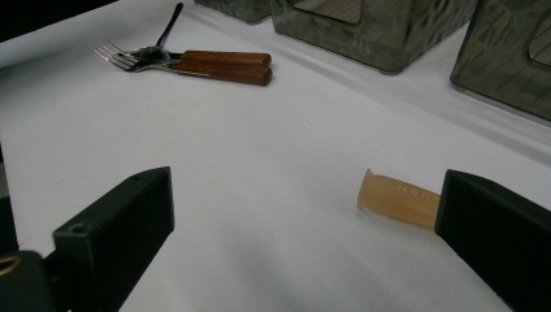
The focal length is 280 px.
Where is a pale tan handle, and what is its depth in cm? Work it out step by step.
Location: (393, 198)
Endpoints: (394, 216), (405, 183)
Size in the image = sqrt((405 - 394)^2 + (216 - 183)^2) = 35 px
Physical size ≈ 1.7 cm
Depth = focal length * physical size / size in the image = 280 * 1.7 / 35 = 13.6 cm
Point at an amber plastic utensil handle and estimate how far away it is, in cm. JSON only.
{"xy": [254, 74], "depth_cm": 23.5}
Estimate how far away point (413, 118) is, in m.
0.185
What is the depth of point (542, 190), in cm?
13.8
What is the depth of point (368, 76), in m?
0.224
